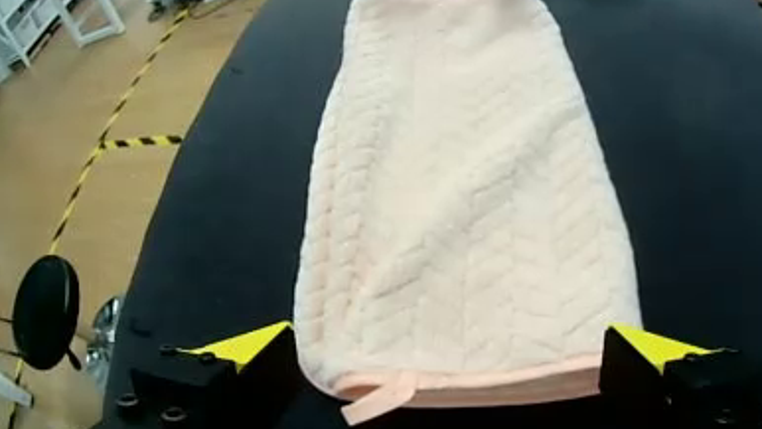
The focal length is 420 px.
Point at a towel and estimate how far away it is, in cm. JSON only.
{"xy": [468, 273], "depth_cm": 22.6}
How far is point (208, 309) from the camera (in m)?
0.241
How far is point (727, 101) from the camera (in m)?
0.325
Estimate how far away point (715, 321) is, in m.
0.216
